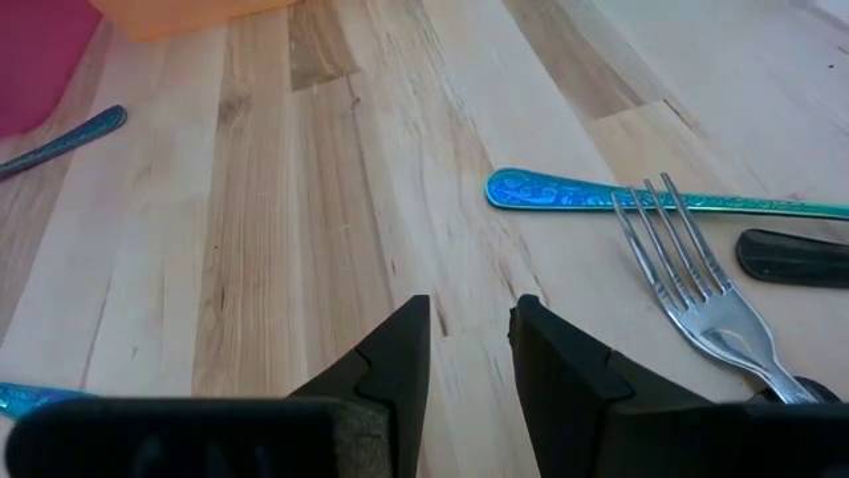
If the image is turned a quarter turn counterclockwise, does the black handle end up lower or higher than the blue-handled fork at column 637, row 199?
higher

Suppose I rotate this shot 90° counterclockwise to make it portrait. Will the blue-handled fork at column 637, row 199 sit higher or lower in the frame than the black handle?
lower

Facing the lens head-on, would the steel-tined fork at column 703, row 292 be off to your right or left?
left

